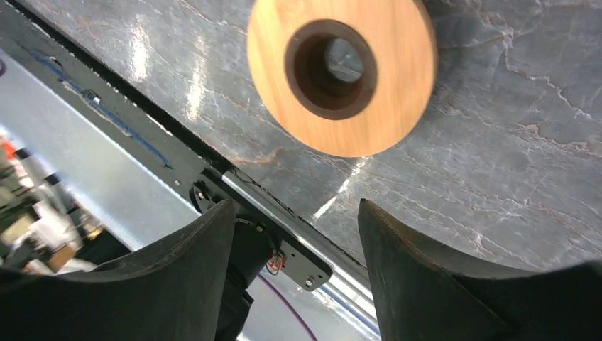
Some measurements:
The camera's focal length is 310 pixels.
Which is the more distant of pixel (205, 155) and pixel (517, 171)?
pixel (205, 155)

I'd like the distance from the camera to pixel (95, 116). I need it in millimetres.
441mm

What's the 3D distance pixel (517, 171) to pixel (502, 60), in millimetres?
70mm

